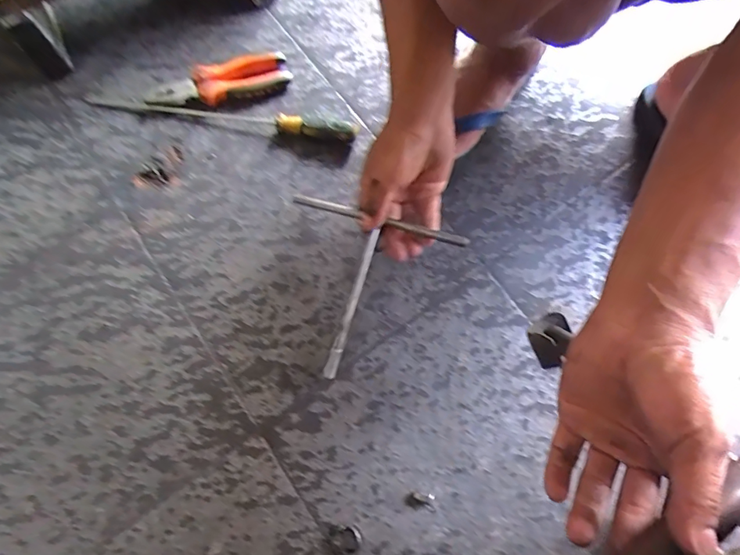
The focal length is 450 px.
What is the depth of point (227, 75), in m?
0.55
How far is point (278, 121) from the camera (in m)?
0.54
